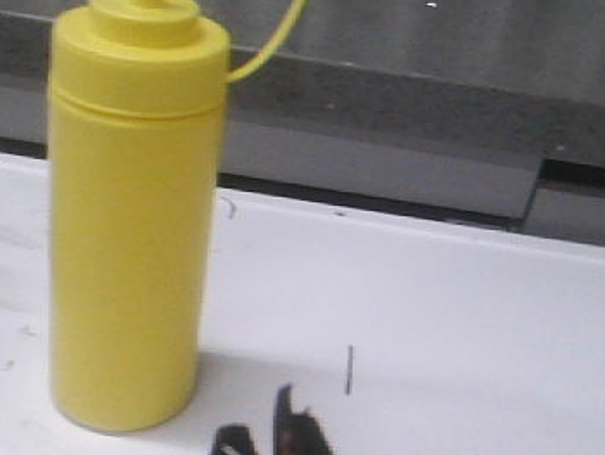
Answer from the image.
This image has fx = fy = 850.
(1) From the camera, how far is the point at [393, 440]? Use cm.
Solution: 36.8 centimeters
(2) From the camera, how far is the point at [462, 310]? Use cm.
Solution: 46.6 centimeters
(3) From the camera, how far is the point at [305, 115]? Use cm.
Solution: 51.8 centimeters
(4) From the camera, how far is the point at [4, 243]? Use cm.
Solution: 46.1 centimeters
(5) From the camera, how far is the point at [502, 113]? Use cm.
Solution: 50.5 centimeters
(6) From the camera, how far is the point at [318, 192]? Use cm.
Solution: 55.6 centimeters
